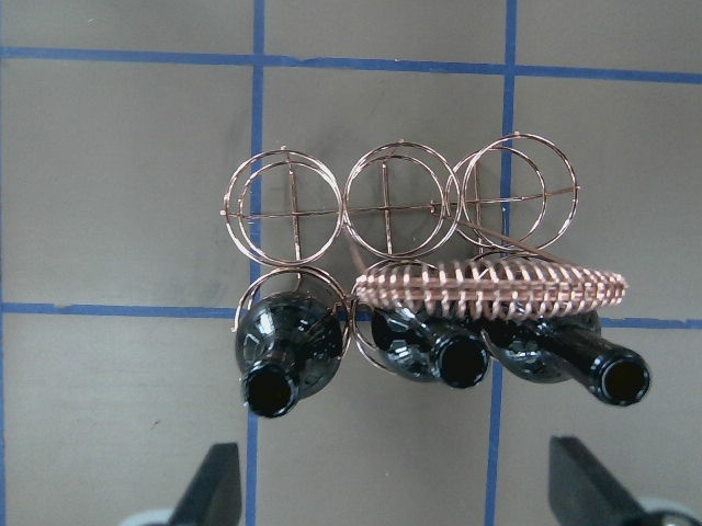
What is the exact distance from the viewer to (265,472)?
49.8 centimetres

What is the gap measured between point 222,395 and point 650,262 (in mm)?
438

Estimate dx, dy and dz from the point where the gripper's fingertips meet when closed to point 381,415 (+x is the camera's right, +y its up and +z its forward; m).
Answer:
(0.012, -0.093, 0.338)

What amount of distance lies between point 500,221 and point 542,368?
203 mm

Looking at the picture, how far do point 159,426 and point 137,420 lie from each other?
0.87 inches

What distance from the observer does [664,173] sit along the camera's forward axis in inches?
19.29

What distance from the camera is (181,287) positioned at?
484mm

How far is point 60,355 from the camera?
48.5 centimetres

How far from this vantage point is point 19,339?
0.483 meters

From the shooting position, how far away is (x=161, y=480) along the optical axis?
1.626 feet

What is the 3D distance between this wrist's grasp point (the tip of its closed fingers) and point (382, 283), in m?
0.054

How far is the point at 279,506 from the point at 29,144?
0.422 m

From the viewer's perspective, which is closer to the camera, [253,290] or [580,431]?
[253,290]

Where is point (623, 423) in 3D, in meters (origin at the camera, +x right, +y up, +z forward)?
(0.266, -0.164, 0.506)

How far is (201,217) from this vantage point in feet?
1.576

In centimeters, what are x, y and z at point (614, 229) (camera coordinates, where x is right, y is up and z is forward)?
(25.0, 2.9, 49.3)

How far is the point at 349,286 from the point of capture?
1.601 ft

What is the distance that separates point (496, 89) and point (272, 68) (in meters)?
0.211

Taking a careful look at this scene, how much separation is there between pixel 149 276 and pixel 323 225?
17.2cm

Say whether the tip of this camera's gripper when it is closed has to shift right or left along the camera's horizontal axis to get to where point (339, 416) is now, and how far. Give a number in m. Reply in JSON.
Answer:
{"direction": "left", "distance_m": 0.029}

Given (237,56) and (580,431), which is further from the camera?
(580,431)

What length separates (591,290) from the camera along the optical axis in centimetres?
17.6

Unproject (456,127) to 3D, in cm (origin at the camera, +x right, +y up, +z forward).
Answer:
(9.4, 12.6, 48.2)

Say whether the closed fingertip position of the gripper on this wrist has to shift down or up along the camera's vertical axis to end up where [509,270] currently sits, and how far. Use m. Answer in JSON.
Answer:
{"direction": "up", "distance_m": 0.056}
